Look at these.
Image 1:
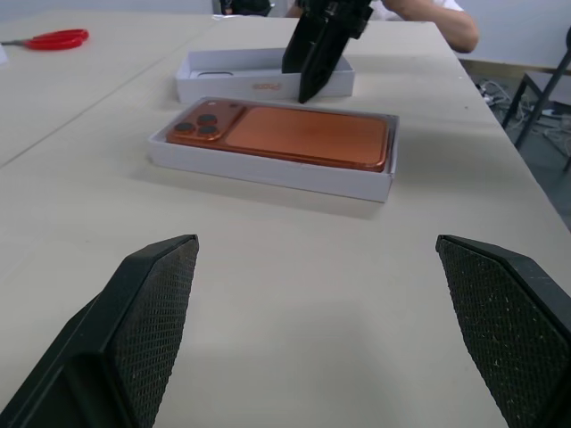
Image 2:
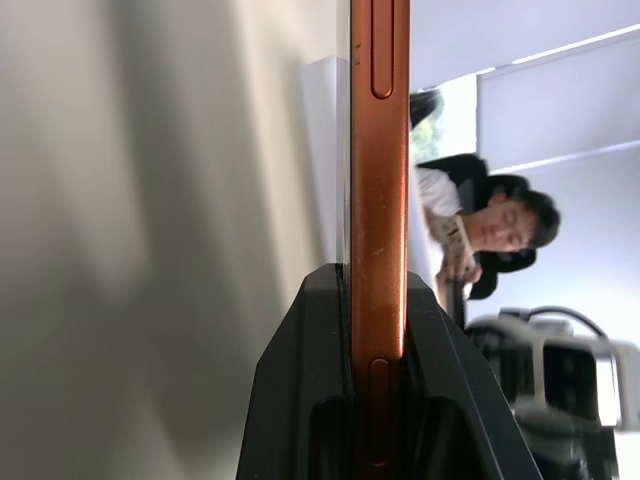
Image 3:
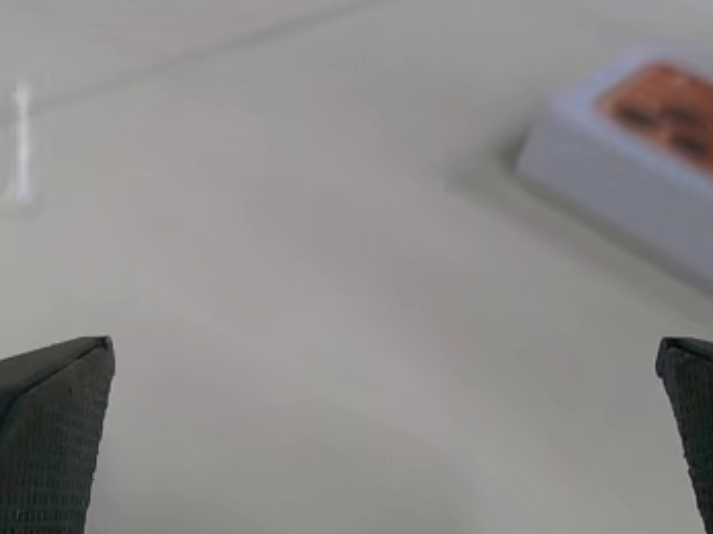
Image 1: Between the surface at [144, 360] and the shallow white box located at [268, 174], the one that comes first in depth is the surface at [144, 360].
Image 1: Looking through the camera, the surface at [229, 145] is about 242 mm away.
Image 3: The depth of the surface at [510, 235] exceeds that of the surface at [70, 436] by 158 mm.
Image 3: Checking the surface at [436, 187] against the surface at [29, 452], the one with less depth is the surface at [29, 452].
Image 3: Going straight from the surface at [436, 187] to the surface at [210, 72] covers 88 mm.
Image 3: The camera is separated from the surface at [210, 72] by 274 mm.
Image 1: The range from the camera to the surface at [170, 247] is 85 mm.
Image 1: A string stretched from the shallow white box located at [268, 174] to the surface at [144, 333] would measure 177 mm.
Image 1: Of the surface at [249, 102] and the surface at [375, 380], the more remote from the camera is the surface at [249, 102].
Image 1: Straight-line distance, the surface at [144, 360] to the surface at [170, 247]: 28 mm.
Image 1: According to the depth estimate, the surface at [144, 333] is 66 mm from the camera.
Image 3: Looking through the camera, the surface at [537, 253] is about 240 mm away.
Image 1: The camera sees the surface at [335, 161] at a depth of 227 mm.
